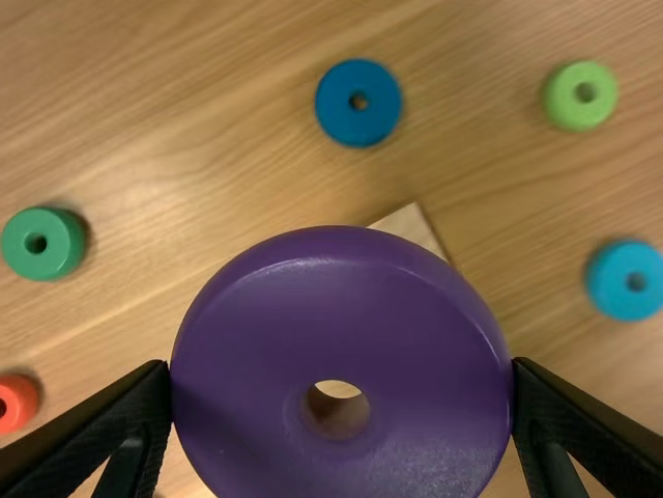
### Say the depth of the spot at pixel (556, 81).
31 centimetres

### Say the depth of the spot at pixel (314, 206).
32 centimetres

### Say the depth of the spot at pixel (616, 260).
31 centimetres

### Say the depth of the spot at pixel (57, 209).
32 centimetres

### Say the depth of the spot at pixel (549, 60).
33 centimetres

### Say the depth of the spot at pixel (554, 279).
33 centimetres

